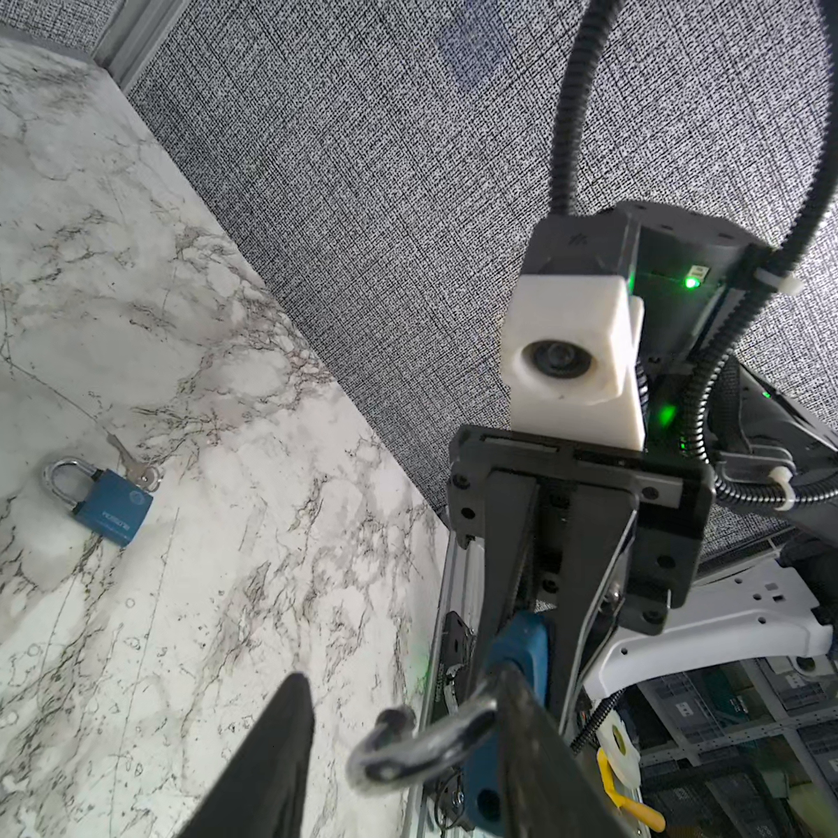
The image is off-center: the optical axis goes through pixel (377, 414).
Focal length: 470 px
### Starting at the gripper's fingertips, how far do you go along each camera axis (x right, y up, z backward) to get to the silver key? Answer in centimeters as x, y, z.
(-18.2, 2.0, -24.1)

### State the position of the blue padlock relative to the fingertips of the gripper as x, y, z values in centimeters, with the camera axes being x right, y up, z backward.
(-17.9, 0.3, -19.8)

